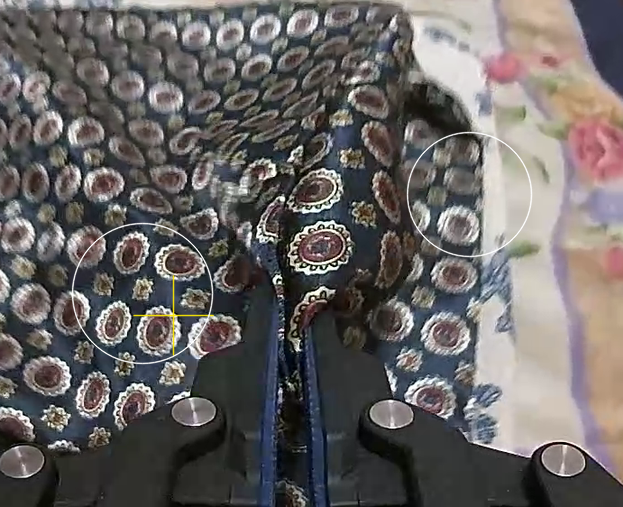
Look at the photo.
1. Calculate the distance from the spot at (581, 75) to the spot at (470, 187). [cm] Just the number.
68.4
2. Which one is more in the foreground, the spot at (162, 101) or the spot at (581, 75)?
spot at (162, 101)
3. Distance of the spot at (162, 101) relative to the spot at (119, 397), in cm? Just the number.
12.3
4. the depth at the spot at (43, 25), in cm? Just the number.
25.4
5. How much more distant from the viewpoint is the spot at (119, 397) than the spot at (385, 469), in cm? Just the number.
7.5
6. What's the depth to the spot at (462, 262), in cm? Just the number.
20.0
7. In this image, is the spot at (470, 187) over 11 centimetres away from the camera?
Yes
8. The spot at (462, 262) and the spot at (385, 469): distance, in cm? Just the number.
13.6
